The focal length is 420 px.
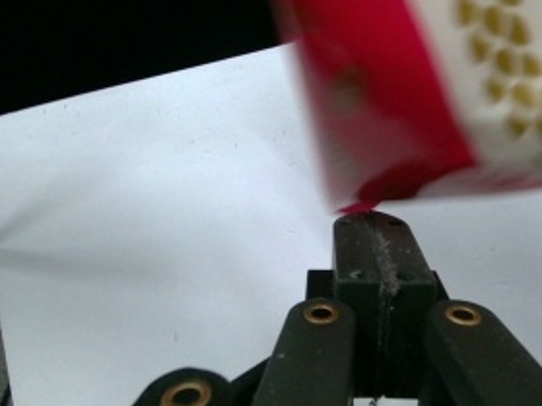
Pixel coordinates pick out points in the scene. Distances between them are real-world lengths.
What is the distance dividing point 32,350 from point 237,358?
8.6cm

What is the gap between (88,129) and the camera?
0.330 m

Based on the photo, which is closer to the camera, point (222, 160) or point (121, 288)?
point (121, 288)

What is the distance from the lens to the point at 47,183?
0.280m

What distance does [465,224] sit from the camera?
208 millimetres

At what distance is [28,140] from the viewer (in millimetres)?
325

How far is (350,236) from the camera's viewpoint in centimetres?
9.9

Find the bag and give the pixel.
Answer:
(379, 127)

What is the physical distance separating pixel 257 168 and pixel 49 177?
132mm

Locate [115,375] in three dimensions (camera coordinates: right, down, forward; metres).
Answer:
(-0.060, 0.067, 0.170)

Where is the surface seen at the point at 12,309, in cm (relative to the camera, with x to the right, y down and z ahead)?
(-11.5, 4.8, 20.3)

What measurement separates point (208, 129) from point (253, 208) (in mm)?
98

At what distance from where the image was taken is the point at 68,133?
32.8 cm

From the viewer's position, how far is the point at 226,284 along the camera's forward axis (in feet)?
0.653

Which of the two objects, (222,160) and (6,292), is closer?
(6,292)

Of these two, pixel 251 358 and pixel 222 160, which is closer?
pixel 251 358

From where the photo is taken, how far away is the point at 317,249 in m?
0.208

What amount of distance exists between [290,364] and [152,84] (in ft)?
1.178
